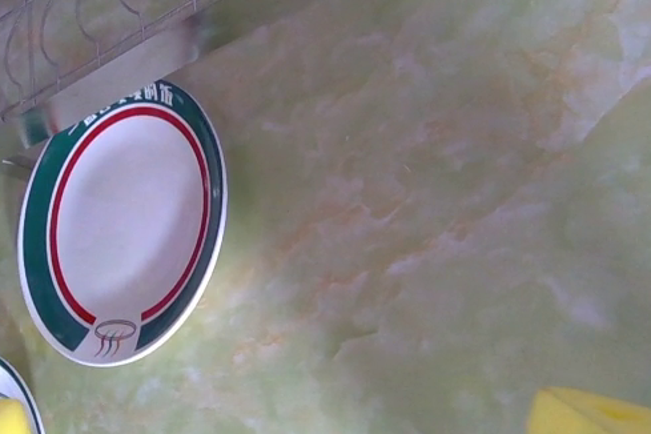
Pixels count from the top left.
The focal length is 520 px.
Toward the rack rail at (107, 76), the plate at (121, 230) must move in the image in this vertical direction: up.
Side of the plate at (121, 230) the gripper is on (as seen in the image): right
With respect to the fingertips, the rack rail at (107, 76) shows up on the left side of the frame.
